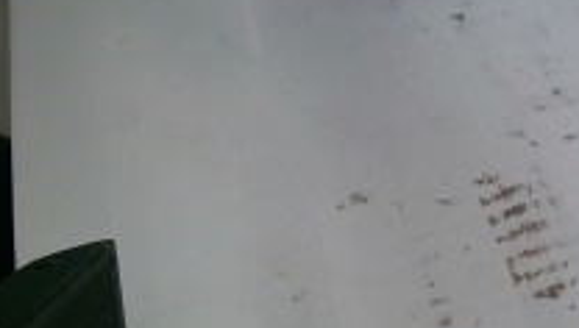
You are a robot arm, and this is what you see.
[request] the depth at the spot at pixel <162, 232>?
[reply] 294 millimeters.
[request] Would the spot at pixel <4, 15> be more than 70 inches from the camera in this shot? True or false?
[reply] False
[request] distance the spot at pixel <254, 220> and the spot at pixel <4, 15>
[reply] Best guess: 1154 millimeters.
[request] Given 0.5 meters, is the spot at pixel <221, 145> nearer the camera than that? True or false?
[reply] True
